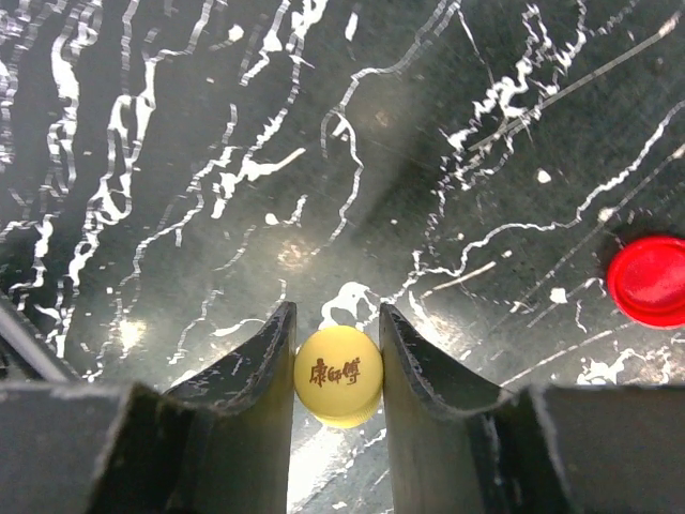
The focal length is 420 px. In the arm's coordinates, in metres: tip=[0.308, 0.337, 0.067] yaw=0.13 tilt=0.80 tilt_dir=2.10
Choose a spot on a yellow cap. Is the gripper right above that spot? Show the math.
Yellow cap: at (338, 364)
Spot straight below the gripper: (385, 286)
Gap right in the picture ≈ 0.011 m, after correcting for the viewing angle (in raw pixels, the point is left of the landing spot)
Gap up in the picture ≈ -0.006 m
Picture right, in the arm's axes = (cos(yaw), sin(yaw)) = (cos(0.13), sin(0.13)) = (0.992, 0.130)
Picture up, in the arm's axes = (-sin(yaw), cos(yaw)) = (-0.130, 0.992)
Move = gap right · picture right + gap up · picture up = 0.011 · (0.992, 0.130) + (-0.006) · (-0.130, 0.992) = (0.012, -0.005) m
New position = tip + move = (0.308, 0.337) + (0.012, -0.005) = (0.320, 0.332) m
Distance to move = √(0.012² + (-0.005)²) = 0.013 m
Lined up (within 0.02 m)? 0.013 < 0.02, so yes
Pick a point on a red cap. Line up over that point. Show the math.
Red cap: at (648, 270)
Spot straight below the gripper: (385, 286)
Gap right in the picture ≈ 0.103 m
Gap up in the picture ≈ 0.015 m
Picture right, in the arm's axes = (cos(yaw), sin(yaw)) = (cos(0.13), sin(0.13)) = (0.992, 0.130)
Picture up, in the arm's axes = (-sin(yaw), cos(yaw)) = (-0.130, 0.992)
Move = gap right · picture right + gap up · picture up = 0.103 · (0.992, 0.130) + 0.015 · (-0.130, 0.992) = (0.100, 0.028) m
New position = tip + move = (0.308, 0.337) + (0.100, 0.028) = (0.408, 0.365) m
Distance to move = √(0.100² + 0.028²) = 0.104 m
Lined up already (within 0.02 m)? 0.104 ≥ 0.02, so no
